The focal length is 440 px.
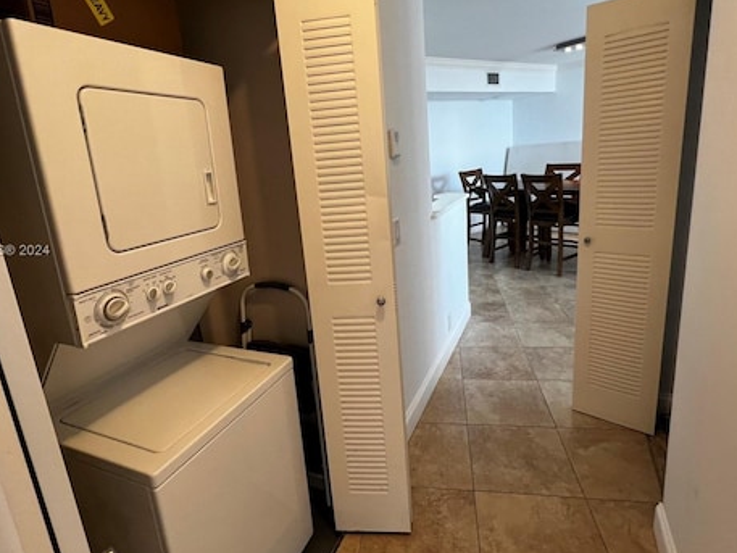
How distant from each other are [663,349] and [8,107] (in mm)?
2655

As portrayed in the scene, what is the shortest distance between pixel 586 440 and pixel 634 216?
109cm

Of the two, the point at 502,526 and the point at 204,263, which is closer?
the point at 204,263

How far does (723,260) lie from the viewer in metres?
1.11

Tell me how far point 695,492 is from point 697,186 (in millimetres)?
881

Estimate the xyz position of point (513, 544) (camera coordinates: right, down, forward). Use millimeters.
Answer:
(531, 979, 1694)

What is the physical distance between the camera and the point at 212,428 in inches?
45.1

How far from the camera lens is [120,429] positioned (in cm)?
115

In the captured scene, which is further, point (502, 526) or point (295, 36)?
point (502, 526)

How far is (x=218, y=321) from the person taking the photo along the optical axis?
1.81m

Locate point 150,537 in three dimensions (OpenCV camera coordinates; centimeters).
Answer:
(-51, 61, 106)

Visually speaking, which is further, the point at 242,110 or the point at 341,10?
the point at 242,110

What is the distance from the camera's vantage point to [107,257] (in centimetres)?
97

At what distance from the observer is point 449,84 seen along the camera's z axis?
5247 mm

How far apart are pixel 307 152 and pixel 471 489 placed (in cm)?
157

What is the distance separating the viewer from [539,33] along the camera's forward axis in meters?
4.26

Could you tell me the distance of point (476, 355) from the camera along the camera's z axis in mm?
3069

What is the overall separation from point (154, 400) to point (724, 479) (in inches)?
58.5

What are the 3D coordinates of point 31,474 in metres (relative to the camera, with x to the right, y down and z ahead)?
(-0.53, 0.31, 0.70)

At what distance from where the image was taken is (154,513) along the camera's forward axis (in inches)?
40.5

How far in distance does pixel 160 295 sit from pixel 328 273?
529mm

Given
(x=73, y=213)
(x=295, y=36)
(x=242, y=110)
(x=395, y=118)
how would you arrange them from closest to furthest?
1. (x=73, y=213)
2. (x=295, y=36)
3. (x=242, y=110)
4. (x=395, y=118)

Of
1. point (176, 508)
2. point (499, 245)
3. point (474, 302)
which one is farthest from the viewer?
point (499, 245)
